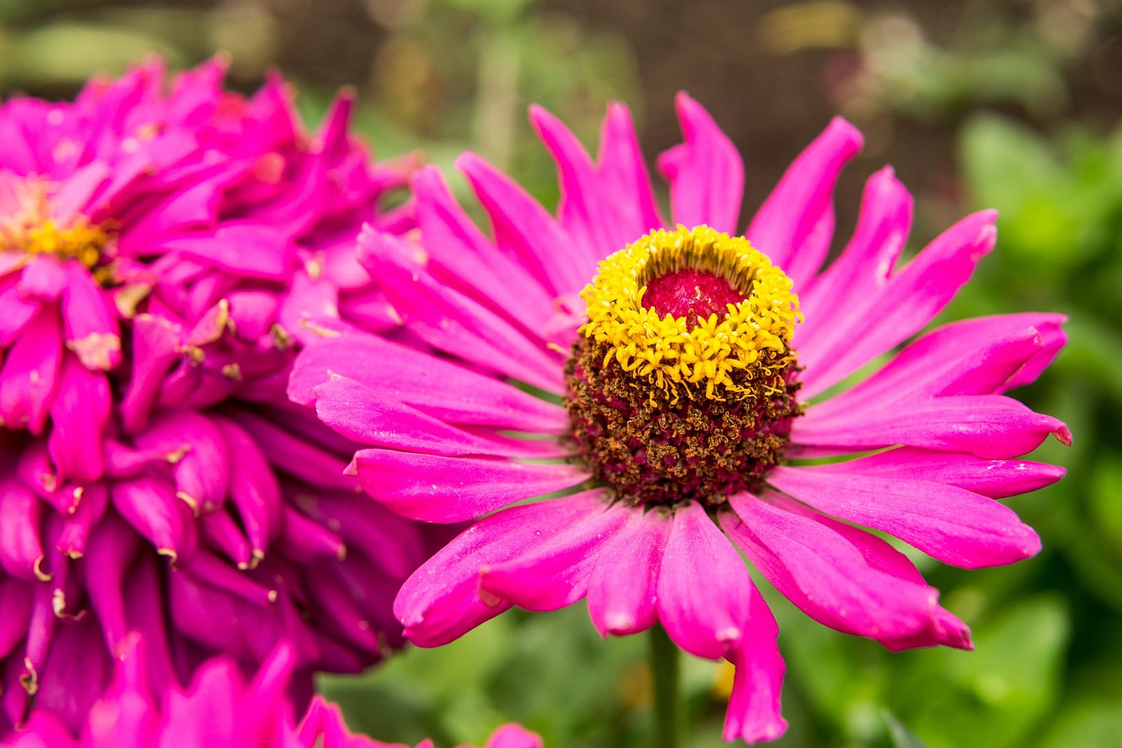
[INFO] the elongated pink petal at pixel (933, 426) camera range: 0.15 meters.
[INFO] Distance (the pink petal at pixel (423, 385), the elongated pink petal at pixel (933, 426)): 0.05 meters.
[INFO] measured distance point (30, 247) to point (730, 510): 0.08 meters.
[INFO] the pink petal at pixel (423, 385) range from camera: 0.16 meters.
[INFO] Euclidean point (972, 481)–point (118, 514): 0.08 meters.
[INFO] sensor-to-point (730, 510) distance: 0.16 meters.
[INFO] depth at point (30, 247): 0.17 meters.
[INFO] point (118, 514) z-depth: 0.16 meters.
